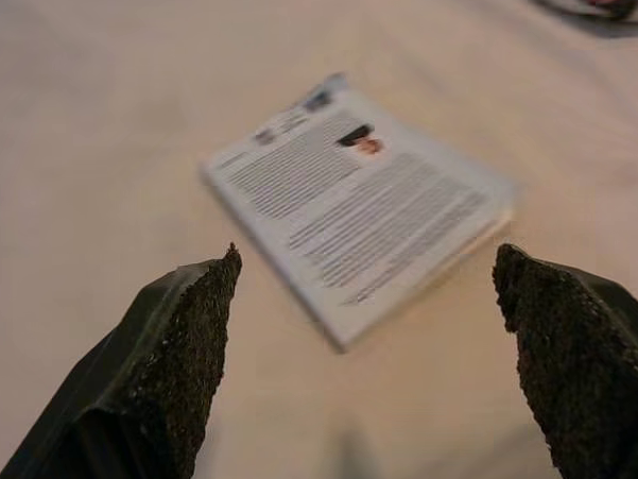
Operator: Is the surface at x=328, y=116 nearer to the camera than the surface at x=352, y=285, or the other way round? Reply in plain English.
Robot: Out of the surface at x=352, y=285 and the surface at x=328, y=116, closest to the camera is the surface at x=352, y=285.
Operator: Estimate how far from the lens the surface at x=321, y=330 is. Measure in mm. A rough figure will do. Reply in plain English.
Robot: From the viewpoint of this photo, the surface at x=321, y=330 is 244 millimetres away.
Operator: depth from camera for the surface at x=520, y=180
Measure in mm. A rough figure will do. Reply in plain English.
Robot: The surface at x=520, y=180 has a depth from the camera of 298 millimetres.
